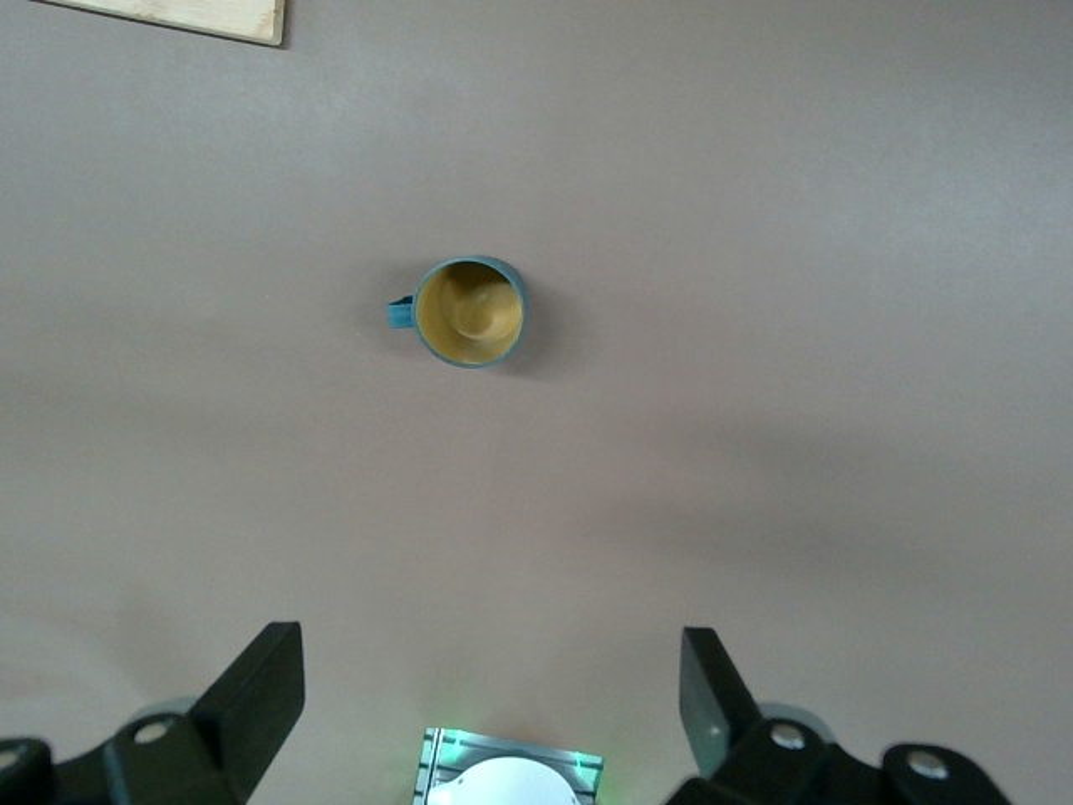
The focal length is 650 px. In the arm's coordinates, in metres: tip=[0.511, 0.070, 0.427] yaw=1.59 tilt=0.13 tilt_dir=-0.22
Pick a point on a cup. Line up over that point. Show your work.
Cup: at (466, 306)
Where the gripper would land: (539, 354)
Gap right in the picture ≈ -0.063 m
Gap up in the picture ≈ 0.043 m
Picture right, in the arm's axes = (cos(yaw), sin(yaw)) = (cos(1.59), sin(1.59)) = (-0.019, 1.000)
Picture up, in the arm's axes = (-sin(yaw), cos(yaw)) = (-1.000, -0.019)
Move = gap right × picture right + gap up × picture up = -0.063 × (-0.019, 1.000) + 0.043 × (-1.000, -0.019) = (-0.042, -0.064) m
Goal = tip + move = (0.511, 0.070) + (-0.042, -0.064) = (0.469, 0.006) m
Length of the move = √((-0.042)² + (-0.064)²) = 0.077 m
Lined up to begin with (within 0.02 m)? 0.077 ≥ 0.02, so no
